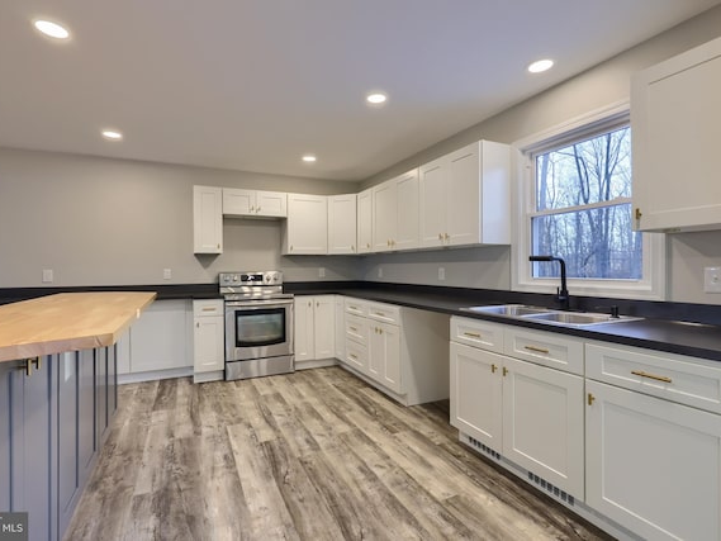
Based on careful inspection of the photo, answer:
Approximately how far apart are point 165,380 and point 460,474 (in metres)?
3.13

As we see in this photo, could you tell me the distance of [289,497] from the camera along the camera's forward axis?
1.84 meters

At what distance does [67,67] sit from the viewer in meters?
2.09

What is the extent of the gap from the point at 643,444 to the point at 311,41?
2412 mm

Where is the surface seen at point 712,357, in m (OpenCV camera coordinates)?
(1.18, 0.29, 1.26)

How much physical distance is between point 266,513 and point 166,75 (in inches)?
102

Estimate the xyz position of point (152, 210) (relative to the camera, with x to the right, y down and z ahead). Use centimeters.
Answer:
(-236, -67, 395)

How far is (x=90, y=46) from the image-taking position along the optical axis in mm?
1896

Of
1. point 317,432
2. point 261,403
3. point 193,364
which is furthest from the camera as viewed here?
point 193,364

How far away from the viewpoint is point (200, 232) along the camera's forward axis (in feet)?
12.9

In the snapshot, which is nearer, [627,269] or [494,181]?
[627,269]

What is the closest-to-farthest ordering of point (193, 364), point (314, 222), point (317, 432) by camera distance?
1. point (317, 432)
2. point (193, 364)
3. point (314, 222)

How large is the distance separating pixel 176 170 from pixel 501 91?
137 inches

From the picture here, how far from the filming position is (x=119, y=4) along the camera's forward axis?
161 centimetres

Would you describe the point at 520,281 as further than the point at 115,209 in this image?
No

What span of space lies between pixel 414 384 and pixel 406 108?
7.40 feet

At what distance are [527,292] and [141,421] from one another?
3.10m

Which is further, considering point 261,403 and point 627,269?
point 261,403

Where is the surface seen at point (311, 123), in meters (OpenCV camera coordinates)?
(-0.43, -1.25, 3.04)

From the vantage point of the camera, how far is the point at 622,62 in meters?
2.13

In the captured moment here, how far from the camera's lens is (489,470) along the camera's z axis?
210cm

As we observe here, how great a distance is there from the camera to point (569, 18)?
5.97ft

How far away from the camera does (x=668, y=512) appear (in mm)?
1383
